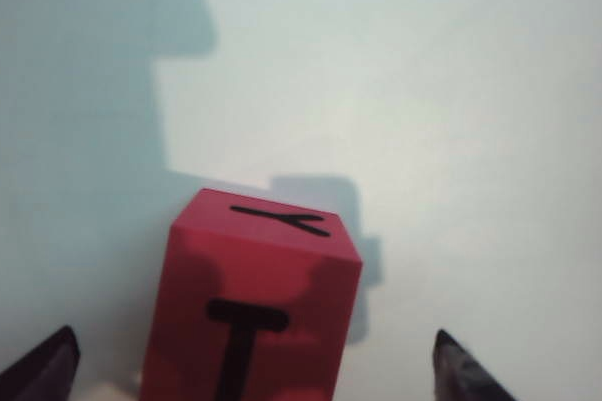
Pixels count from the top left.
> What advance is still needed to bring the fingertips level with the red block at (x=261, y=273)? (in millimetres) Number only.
16
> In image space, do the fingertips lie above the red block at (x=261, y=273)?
no
